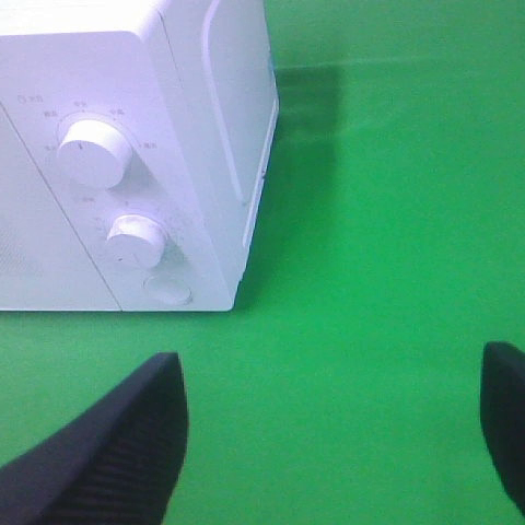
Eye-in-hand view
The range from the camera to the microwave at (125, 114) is 0.303 m.
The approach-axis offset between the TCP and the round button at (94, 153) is 0.201 m.
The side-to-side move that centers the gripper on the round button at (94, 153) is 0.122 m left.
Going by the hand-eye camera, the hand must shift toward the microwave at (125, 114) up.
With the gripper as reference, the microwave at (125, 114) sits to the left.
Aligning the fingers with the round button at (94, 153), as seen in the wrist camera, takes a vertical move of 0.010 m up.
